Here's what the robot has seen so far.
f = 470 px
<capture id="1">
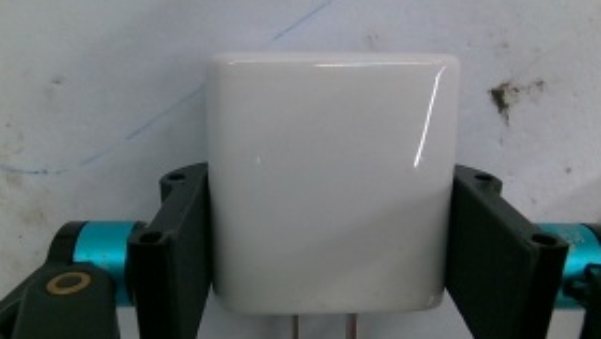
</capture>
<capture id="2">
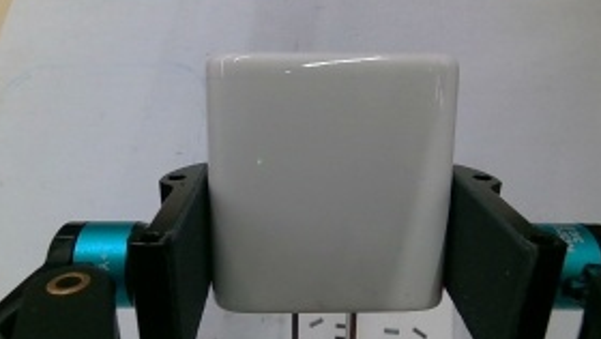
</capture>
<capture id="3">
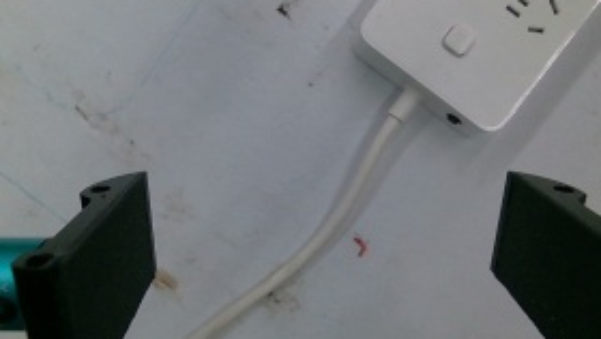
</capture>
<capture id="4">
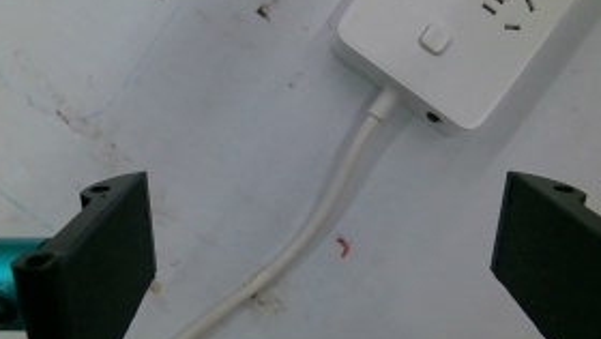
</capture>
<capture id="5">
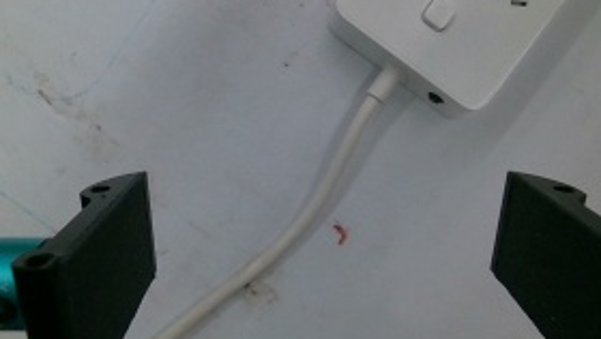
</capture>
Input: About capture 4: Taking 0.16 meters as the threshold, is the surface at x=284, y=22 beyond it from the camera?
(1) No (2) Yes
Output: 2
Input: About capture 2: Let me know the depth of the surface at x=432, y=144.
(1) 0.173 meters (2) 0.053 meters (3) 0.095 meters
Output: 3
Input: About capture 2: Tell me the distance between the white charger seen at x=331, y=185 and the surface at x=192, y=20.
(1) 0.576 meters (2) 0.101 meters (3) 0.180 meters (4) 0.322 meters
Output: 4
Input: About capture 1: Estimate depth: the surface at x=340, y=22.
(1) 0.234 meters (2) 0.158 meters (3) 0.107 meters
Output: 3
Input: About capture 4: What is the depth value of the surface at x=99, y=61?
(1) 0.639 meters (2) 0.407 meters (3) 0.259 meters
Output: 3
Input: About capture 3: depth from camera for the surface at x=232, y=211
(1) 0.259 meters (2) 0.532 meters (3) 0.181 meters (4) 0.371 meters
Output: 1
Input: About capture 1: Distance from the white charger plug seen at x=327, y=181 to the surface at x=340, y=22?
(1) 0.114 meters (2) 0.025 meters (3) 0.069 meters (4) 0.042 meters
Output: 4
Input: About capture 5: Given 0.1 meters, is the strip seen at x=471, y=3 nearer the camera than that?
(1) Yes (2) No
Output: 2
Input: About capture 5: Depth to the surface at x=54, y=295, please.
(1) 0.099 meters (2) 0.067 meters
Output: 2
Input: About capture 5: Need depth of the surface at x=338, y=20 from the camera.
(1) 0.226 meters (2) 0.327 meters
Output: 1
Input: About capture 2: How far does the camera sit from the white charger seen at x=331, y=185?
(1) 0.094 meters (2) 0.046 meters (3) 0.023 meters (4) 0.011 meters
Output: 1
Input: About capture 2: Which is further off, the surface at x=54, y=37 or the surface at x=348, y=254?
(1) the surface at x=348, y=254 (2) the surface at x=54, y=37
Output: 2
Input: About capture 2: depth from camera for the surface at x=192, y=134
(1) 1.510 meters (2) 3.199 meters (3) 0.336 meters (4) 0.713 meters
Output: 3
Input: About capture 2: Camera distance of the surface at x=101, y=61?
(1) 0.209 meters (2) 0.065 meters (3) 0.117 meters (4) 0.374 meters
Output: 4
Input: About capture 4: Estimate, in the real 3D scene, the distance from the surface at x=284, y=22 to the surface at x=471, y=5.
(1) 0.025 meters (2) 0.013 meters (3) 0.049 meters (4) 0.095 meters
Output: 4
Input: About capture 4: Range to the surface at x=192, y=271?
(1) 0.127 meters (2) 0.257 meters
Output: 2
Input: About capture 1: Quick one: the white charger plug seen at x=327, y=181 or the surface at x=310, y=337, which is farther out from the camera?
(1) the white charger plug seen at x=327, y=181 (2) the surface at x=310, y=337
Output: 2
